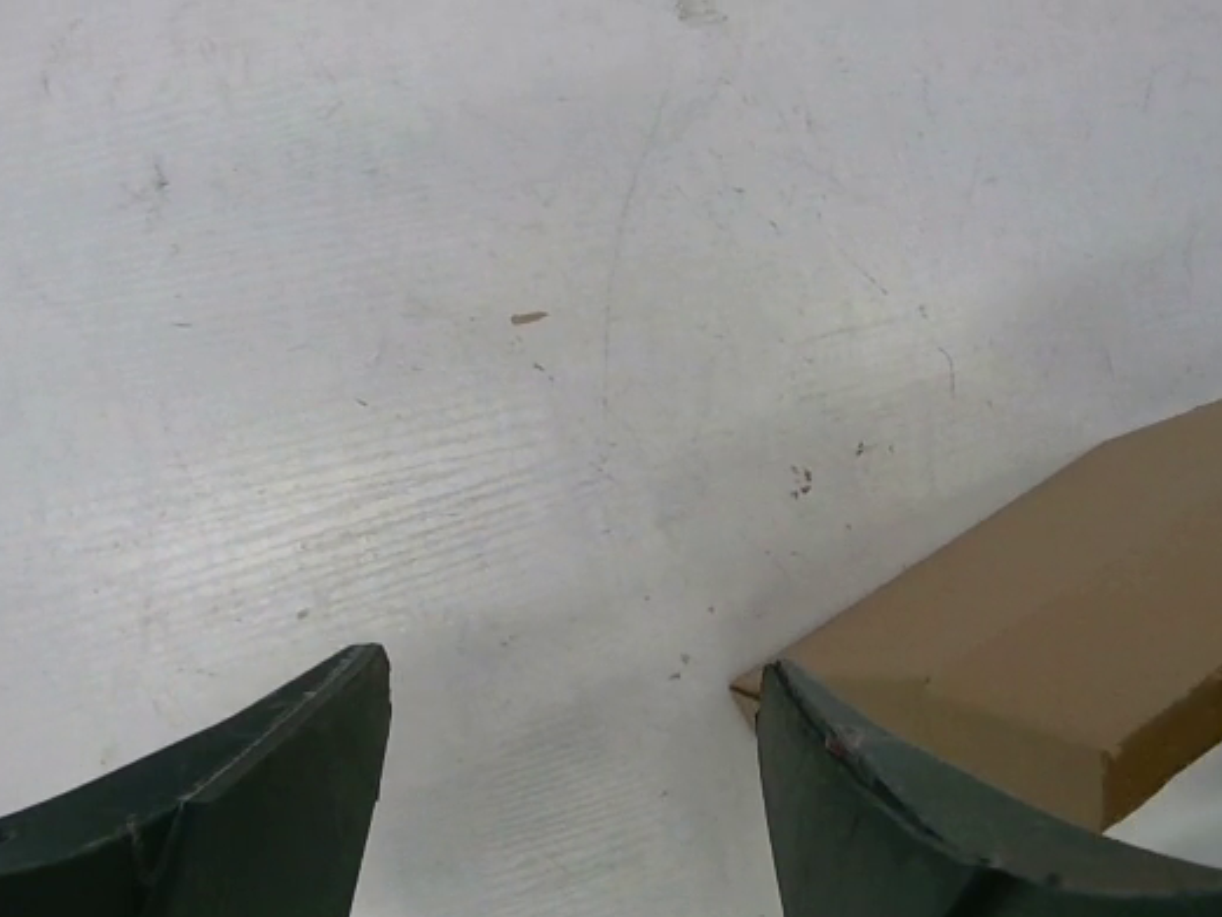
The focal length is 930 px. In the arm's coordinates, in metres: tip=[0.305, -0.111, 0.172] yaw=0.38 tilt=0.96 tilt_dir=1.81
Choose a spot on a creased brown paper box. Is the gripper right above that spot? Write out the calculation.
Creased brown paper box: pixel (1197, 521)
Spot straight below the gripper: (497, 647)
Offset right in the picture ~ 0.149 m
Offset up in the picture ~ 0.032 m
Picture right, in the arm's axes = (cos(yaw), sin(yaw)) = (cos(0.38), sin(0.38)) = (0.929, 0.371)
Picture up, in the arm's axes = (-sin(yaw), cos(yaw)) = (-0.371, 0.929)
Move = offset right * picture right + offset up * picture up = 0.149 * (0.929, 0.371) + 0.032 * (-0.371, 0.929) = (0.127, 0.085) m
New position = tip + move = (0.305, -0.111) + (0.127, 0.085) = (0.432, -0.026) m
Distance to move = sqrt(0.127**2 + 0.085**2) = 0.153 m
Lined up (within 0.02 m)? 0.153 >= 0.02, so no
